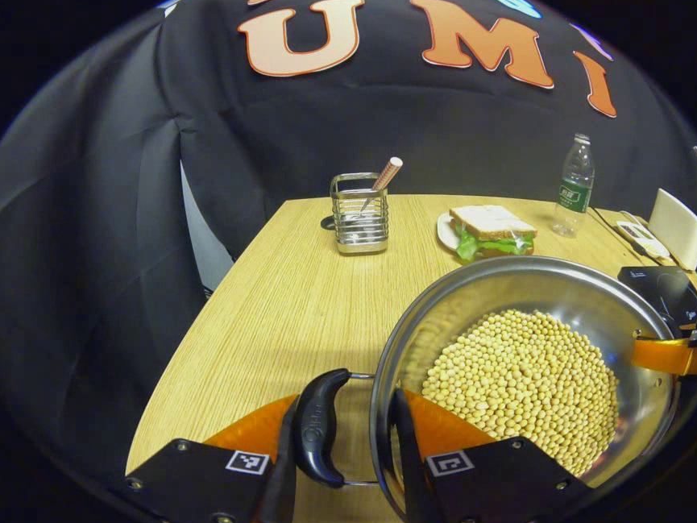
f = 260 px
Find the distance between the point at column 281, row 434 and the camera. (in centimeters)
8.1 centimeters

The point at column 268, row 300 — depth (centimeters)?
28.3 centimeters

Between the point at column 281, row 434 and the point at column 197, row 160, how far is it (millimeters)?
655 millimeters

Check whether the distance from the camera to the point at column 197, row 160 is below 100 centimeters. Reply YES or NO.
YES

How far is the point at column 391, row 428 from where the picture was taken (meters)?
0.092 meters

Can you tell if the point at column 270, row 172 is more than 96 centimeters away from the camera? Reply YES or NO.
NO

